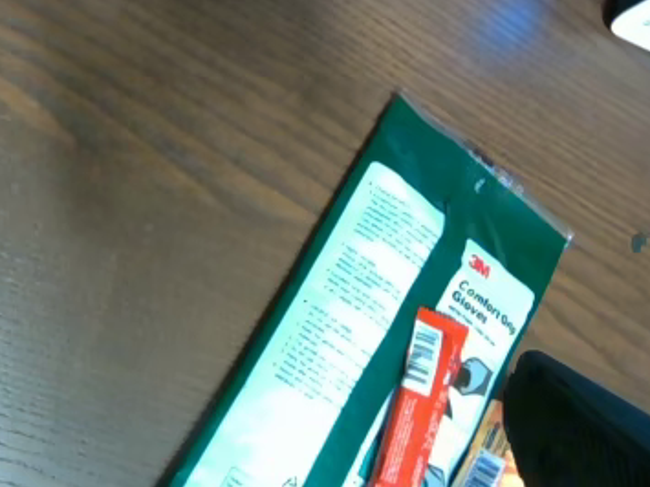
The side of the gripper that the orange-edged packet @ (438, 334) is on is the right.
Looking down the gripper's axis, the fingertips are behind the green packet @ (434, 237) by one hundred ninety-five millimetres.
For alignment with the green packet @ (434, 237), the direction of travel is right.
The axial distance from the jaws to the orange-edged packet @ (438, 334) is one hundred sixty-five millimetres.
